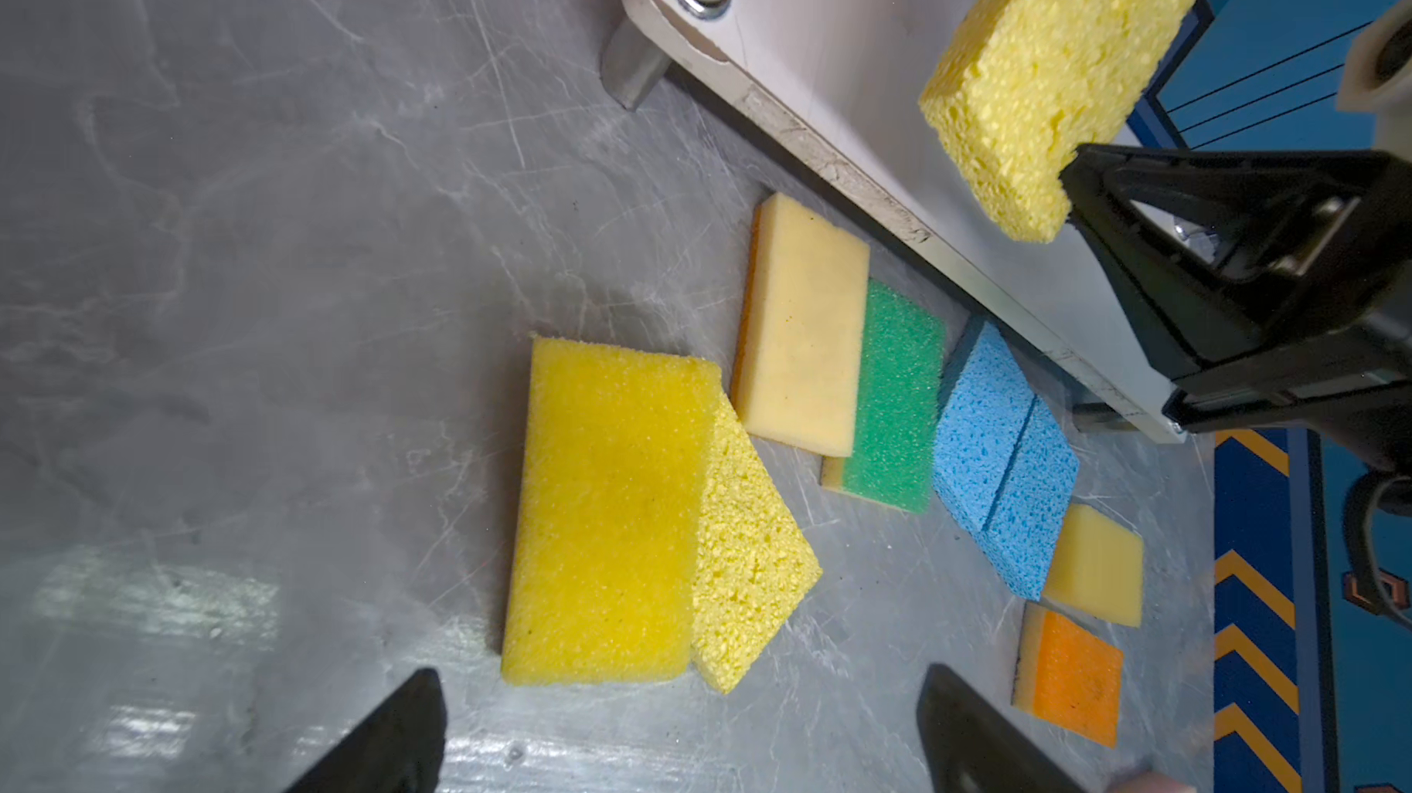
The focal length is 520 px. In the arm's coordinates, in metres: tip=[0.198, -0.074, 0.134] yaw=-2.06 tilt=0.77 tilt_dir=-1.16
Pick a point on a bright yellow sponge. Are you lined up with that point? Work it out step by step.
Bright yellow sponge: at (1070, 25)
Going straight down, the gripper lands at: (525, 587)
Error right in the picture ~ 0.129 m
Error up in the picture ~ 0.166 m
Picture right, in the arm's axes = (cos(yaw), sin(yaw)) = (cos(-2.06), sin(-2.06)) = (-0.470, -0.883)
Picture up, in the arm's axes = (-sin(yaw), cos(yaw)) = (0.883, -0.470)
Move = error right * picture right + error up * picture up = 0.129 * (-0.470, -0.883) + 0.166 * (0.883, -0.470) = (0.086, -0.192) m
New position = tip + move = (0.198, -0.074) + (0.086, -0.192) = (0.284, -0.266) m
Distance to move = sqrt(0.086**2 + (-0.192)**2) = 0.210 m
Lined up (within 0.02 m)? 0.210 >= 0.02, so no
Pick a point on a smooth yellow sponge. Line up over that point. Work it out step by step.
Smooth yellow sponge: at (622, 408)
Going straight down, the gripper lands at: (525, 587)
Error right in the picture ~ 0.029 m
Error up in the picture ~ 0.058 m
Picture right, in the arm's axes = (cos(yaw), sin(yaw)) = (cos(-2.06), sin(-2.06)) = (-0.470, -0.883)
Picture up, in the arm's axes = (-sin(yaw), cos(yaw)) = (0.883, -0.470)
Move = error right * picture right + error up * picture up = 0.029 * (-0.470, -0.883) + 0.058 * (0.883, -0.470) = (0.038, -0.053) m
New position = tip + move = (0.198, -0.074) + (0.038, -0.053) = (0.236, -0.127) m
Distance to move = sqrt(0.038**2 + (-0.053)**2) = 0.065 m
Lined up already (within 0.02 m)? 0.065 >= 0.02, so no
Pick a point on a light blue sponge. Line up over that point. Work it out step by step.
Light blue sponge: at (1019, 540)
Going straight down, the gripper lands at: (525, 587)
Error right in the picture ~ 0.346 m
Error up in the picture ~ -0.011 m, ignoring height (the point only appears above the landing spot because of the viewpoint)
Picture right, in the arm's axes = (cos(yaw), sin(yaw)) = (cos(-2.06), sin(-2.06)) = (-0.470, -0.883)
Picture up, in the arm's axes = (-sin(yaw), cos(yaw)) = (0.883, -0.470)
Move = error right * picture right + error up * picture up = 0.346 * (-0.470, -0.883) + (-0.011) * (0.883, -0.470) = (-0.172, -0.300) m
New position = tip + move = (0.198, -0.074) + (-0.172, -0.300) = (0.026, -0.374) m
Distance to move = sqrt((-0.172)**2 + (-0.300)**2) = 0.346 m
Lined up already (within 0.02 m)? 0.346 >= 0.02, so no
